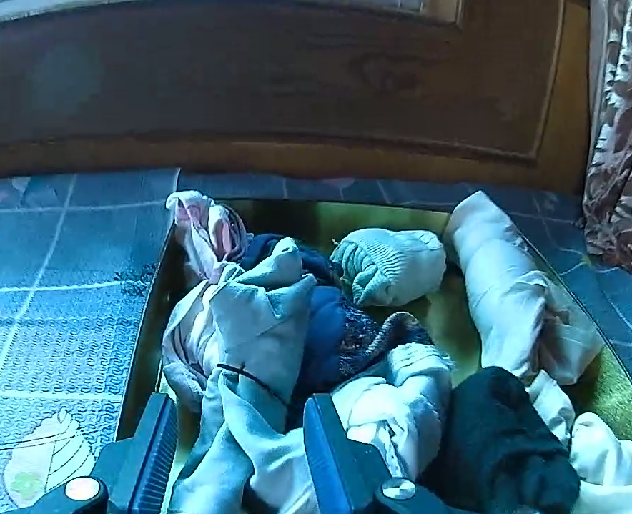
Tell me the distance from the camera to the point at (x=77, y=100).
Approx. 15.6 inches
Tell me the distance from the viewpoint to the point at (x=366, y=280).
Approx. 11.1 inches
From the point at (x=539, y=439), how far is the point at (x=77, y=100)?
Approx. 19.0 inches
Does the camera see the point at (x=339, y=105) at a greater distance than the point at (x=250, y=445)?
Yes
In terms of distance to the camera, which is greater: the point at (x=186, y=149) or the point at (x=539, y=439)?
The point at (x=186, y=149)
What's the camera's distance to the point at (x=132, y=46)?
Approx. 14.9 inches
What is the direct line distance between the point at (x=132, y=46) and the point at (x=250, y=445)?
Approx. 15.7 inches
